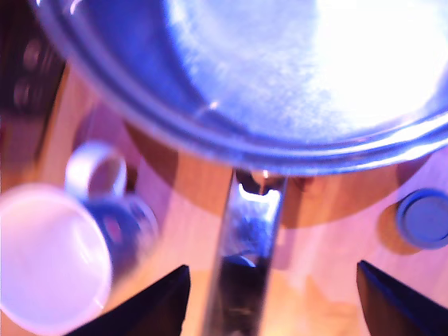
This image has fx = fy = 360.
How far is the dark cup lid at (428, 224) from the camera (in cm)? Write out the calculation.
Actual size ≈ 3.8 cm
Edge pixels: (428, 188), (428, 248)
Size in the image = 248 - 188 = 60 px
Depth = focal length · actual size / size in the image = 360 · 3.8 / 60 = 22.8 cm
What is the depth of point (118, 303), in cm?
29.1
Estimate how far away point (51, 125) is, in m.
0.28
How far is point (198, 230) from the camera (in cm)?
27.3
